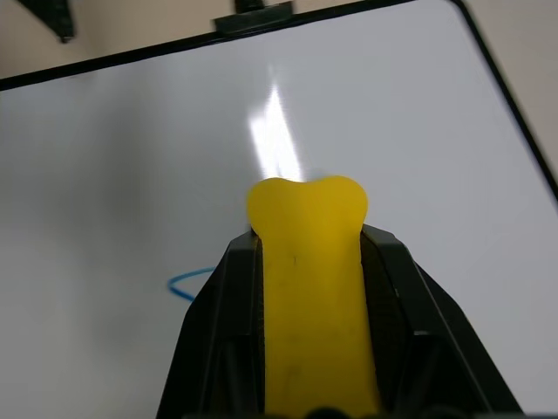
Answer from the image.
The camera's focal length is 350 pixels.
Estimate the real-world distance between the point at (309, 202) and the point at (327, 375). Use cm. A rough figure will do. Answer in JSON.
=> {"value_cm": 4}
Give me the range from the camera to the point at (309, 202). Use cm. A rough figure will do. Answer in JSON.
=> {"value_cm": 10}
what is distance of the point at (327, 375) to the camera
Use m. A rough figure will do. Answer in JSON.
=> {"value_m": 0.08}
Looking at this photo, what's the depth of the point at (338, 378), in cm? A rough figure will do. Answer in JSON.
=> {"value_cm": 8}
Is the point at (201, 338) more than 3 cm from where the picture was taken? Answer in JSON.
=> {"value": true}
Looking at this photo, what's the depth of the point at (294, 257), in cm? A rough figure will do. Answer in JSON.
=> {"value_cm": 9}
